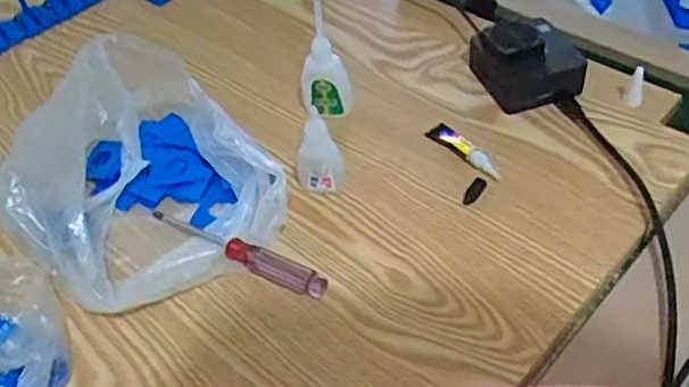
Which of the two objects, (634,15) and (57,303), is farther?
(634,15)

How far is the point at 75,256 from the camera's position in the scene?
18.03 inches

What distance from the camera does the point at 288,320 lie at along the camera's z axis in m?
0.471

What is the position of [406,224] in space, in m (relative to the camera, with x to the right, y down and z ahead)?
(0.045, 0.023, 0.521)

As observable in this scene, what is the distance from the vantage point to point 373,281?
488 millimetres

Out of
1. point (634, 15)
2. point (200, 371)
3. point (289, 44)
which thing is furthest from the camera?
point (634, 15)

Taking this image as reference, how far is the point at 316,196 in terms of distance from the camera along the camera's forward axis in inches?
21.55

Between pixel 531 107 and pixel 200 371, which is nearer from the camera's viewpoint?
pixel 200 371

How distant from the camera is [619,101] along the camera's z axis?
59.1 cm

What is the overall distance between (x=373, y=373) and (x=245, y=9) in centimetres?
44.7

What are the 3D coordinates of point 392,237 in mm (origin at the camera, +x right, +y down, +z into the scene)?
(35, 32, 515)

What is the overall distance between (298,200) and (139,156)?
0.421 feet

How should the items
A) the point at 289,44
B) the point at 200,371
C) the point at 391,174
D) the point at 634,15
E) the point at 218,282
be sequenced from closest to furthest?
the point at 200,371, the point at 218,282, the point at 391,174, the point at 289,44, the point at 634,15

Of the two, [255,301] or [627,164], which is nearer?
[255,301]

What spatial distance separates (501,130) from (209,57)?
0.955 ft

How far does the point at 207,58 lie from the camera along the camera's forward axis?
2.251 ft

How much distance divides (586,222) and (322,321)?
0.663 ft

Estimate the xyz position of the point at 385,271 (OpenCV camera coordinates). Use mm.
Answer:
(29, 54, 493)

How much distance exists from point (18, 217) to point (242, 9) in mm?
364

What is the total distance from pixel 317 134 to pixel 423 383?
19.0 centimetres

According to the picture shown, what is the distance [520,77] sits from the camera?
1.948 ft

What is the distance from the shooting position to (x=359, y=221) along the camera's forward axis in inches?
20.85

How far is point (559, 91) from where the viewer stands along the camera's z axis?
0.591m
